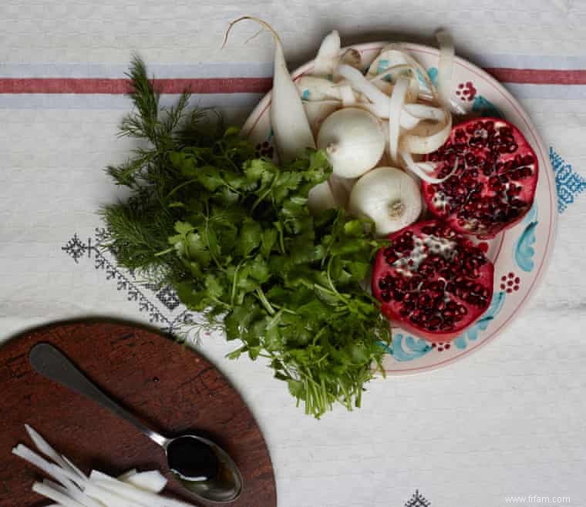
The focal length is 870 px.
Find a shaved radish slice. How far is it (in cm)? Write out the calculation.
Location: (395, 115)
Opposite edges: (391, 159), (400, 77)
Size in pixels = sqrt((400 - 391)**2 + (159 - 77)**2) = 82 px
True size ~ 6.3 cm
Distance from the camera = focal length * true size / size in pixels = 870 * 6.3 / 82 = 66.8 cm
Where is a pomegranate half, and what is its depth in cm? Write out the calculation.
Location: (432, 280)
Opposite edges: (383, 248), (480, 314)
Size in pixels = sqrt((480 - 383)**2 + (314 - 248)**2) = 117 px
True size ~ 8.9 cm
Distance from the camera = focal length * true size / size in pixels = 870 * 8.9 / 117 = 66.2 cm
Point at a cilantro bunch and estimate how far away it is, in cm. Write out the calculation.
Location: (249, 247)
Opposite edges: (126, 118), (369, 377)
Size in pixels = sqrt((369 - 126)**2 + (377 - 118)**2) = 355 px
True size ~ 25.2 cm
Distance from the camera = focal length * true size / size in pixels = 870 * 25.2 / 355 = 61.8 cm
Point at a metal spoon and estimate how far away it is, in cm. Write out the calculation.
Location: (178, 451)
Opposite edges: (31, 349), (240, 492)
Size in pixels = sqrt((240 - 31)**2 + (492 - 349)**2) = 253 px
True size ~ 19.8 cm
Distance from the camera = focal length * true size / size in pixels = 870 * 19.8 / 253 = 68.1 cm
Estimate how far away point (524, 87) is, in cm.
70.7
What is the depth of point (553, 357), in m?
0.717
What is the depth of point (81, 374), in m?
0.690
